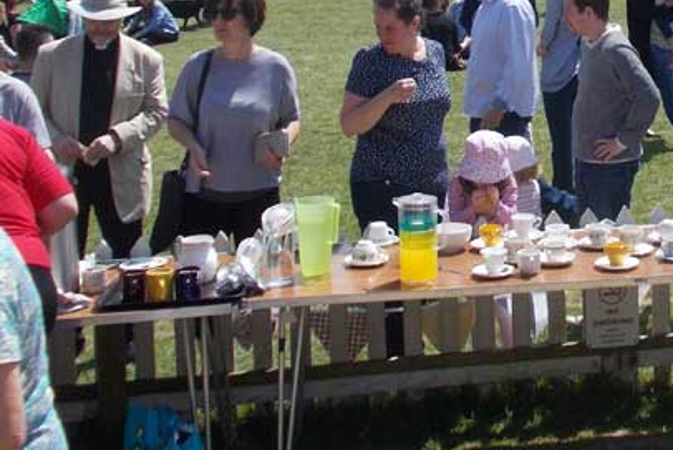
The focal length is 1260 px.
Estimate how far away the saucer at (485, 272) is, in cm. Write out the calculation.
Endpoints: (471, 272), (515, 271)
Physical span: about 15.3 cm
Span in pixels = sqrt((515 - 471)^2 + (272 - 271)^2) = 44 px
Distance from the camera = focal length * physical span / span in pixels = 1260 * 15.3 / 44 = 438.1 cm
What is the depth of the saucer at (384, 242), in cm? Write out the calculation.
Endpoints: (366, 238), (398, 238)
Physical span: about 12.2 cm
Span in pixels = 398 - 366 = 32 px
Distance from the camera = focal length * physical span / span in pixels = 1260 * 12.2 / 32 = 480.4 cm
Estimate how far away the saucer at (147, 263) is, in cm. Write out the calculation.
Endpoints: (118, 266), (169, 261)
Physical span: about 18.2 cm
Span in pixels = sqrt((169 - 118)^2 + (266 - 261)^2) = 51 px
Distance from the camera = focal length * physical span / span in pixels = 1260 * 18.2 / 51 = 449.6 cm
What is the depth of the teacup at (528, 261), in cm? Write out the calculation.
Endpoints: (528, 247), (528, 277)
Physical span: about 10.3 cm
Span in pixels = 277 - 247 = 30 px
Distance from the camera = focal length * physical span / span in pixels = 1260 * 10.3 / 30 = 432.6 cm
